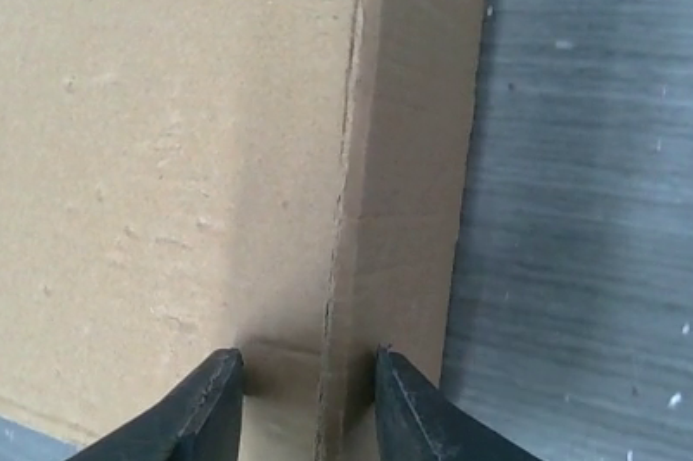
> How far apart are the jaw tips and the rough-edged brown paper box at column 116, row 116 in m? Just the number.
0.074
